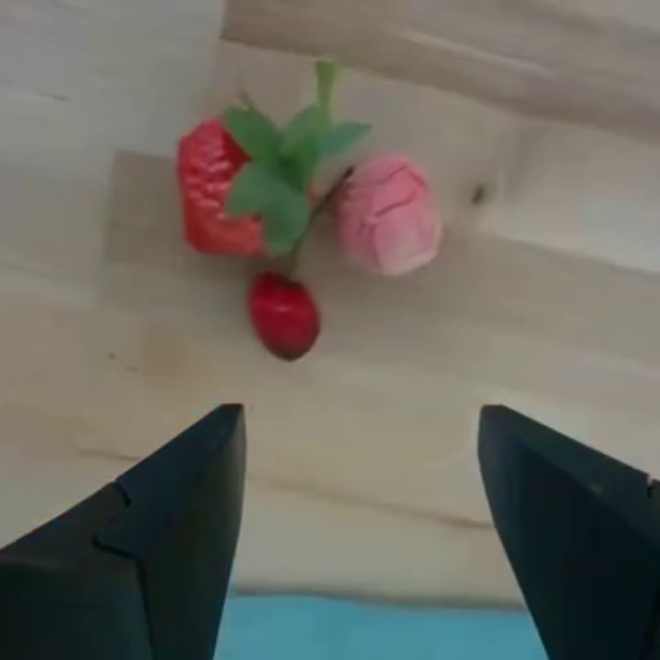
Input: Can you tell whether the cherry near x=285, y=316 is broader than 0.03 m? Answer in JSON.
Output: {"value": false}
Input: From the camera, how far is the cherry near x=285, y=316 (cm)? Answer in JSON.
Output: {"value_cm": 15.0}
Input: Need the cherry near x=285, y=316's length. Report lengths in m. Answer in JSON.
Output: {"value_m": 0.023}
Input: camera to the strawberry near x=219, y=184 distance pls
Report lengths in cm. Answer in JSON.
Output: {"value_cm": 13.0}
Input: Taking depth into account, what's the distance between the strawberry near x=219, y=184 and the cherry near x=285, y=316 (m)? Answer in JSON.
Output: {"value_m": 0.037}
